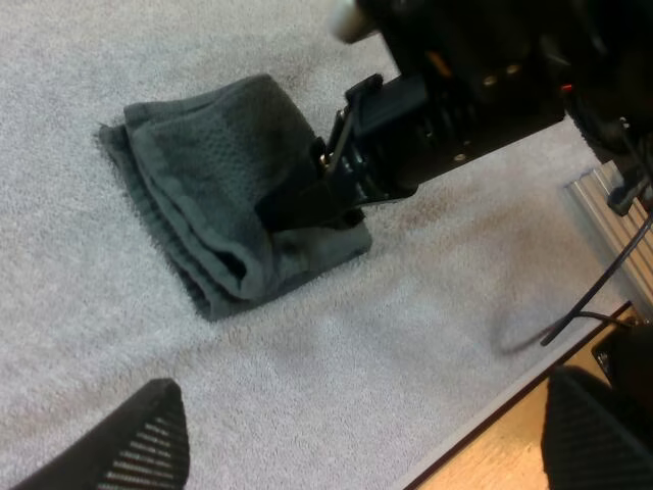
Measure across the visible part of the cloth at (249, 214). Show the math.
Physical size ≈ 15.2 cm
Edges: (186, 100), (291, 289)
Size in the image = √((291 − 186)² + (289 − 100)²) = 216 px
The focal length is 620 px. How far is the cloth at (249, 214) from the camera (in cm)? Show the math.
Distance = focal length × physical size ÷ size in the image = 620 × 15.2 ÷ 216 = 43.6 cm
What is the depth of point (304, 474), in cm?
38.7
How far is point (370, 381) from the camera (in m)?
0.432
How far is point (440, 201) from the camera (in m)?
0.528
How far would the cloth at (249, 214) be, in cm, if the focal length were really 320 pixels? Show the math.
Distance = focal length × physical size ÷ size in the image = 320 × 15.2 ÷ 216 = 22.5 cm
